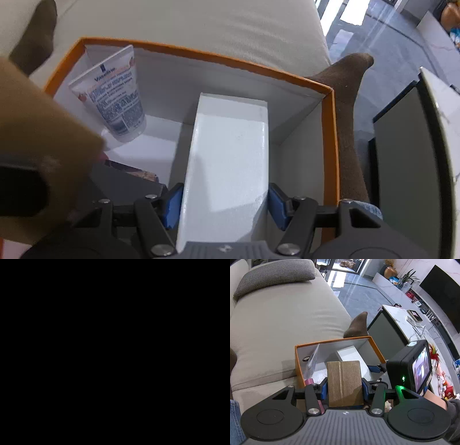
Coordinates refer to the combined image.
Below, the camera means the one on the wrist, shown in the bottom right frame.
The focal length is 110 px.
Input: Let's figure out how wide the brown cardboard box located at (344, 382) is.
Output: My estimate is 4.0 centimeters.
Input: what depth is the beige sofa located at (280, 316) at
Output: It's 33.8 centimeters away.
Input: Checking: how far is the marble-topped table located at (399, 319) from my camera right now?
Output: About 71.6 centimeters.
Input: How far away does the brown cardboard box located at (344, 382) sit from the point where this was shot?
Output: That's 12.4 centimeters.
